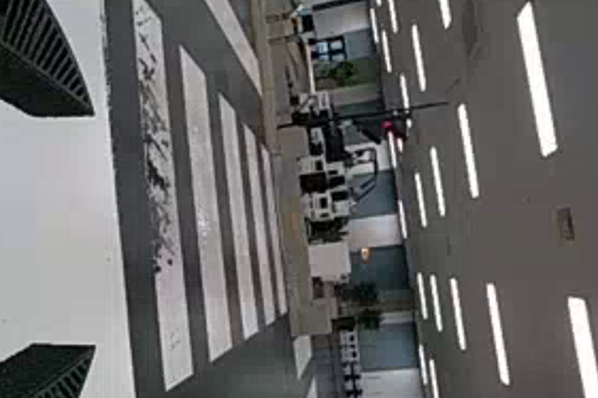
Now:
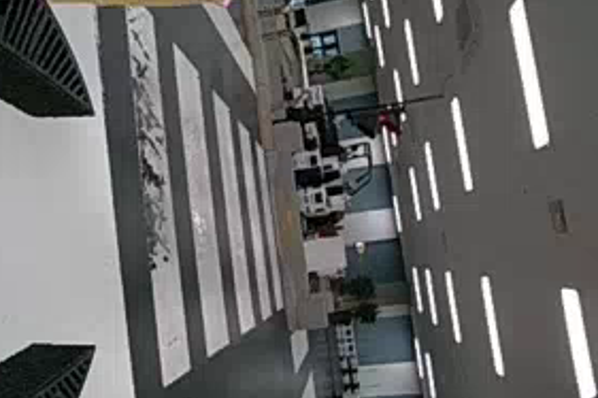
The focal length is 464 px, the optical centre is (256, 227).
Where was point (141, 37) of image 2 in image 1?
[148, 40]
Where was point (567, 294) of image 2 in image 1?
[573, 303]
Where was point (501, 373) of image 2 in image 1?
[506, 382]
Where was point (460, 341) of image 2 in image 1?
[465, 349]
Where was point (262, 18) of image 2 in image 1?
[270, 23]
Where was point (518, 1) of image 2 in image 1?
[526, 7]
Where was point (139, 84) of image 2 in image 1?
[145, 86]
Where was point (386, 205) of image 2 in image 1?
[391, 211]
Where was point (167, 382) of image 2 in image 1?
[168, 386]
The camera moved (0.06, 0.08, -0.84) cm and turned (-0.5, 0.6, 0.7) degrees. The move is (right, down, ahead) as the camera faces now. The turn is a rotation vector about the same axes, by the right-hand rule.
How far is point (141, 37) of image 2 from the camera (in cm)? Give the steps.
Same point in image 1: (148, 40)
Lens distortion: small
With the camera's turn undone = (148, 40) rotated by (0.5, -0.6, -0.7) degrees = (140, 36)
Shift in x = 140 - 141 = -1 px, too small to triangulate
Depth by eye ≈ 271.8 cm
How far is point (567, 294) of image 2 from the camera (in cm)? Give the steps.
Same point in image 1: (573, 303)
Lens distortion: small
With the camera's turn undone = (573, 303) rotated by (0.5, -0.6, -0.7) degrees = (566, 295)
Shift in x = 566 - 567 = -1 px, too small to triangulate
Depth by eye ≈ 362.6 cm
